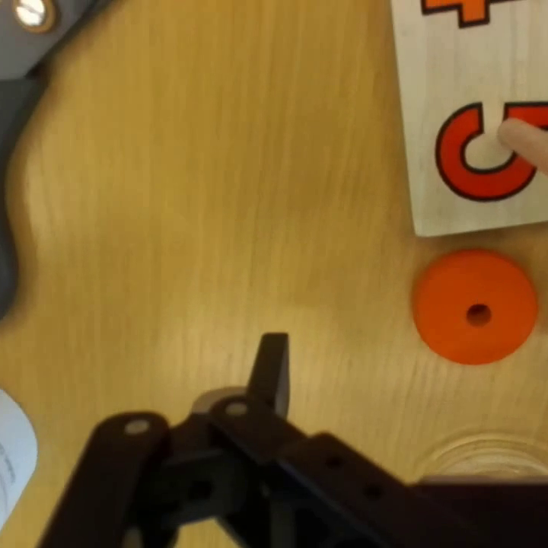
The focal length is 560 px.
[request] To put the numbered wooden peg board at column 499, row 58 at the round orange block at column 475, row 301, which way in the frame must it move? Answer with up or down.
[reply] down
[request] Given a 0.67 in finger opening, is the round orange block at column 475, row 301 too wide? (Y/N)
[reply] Y.
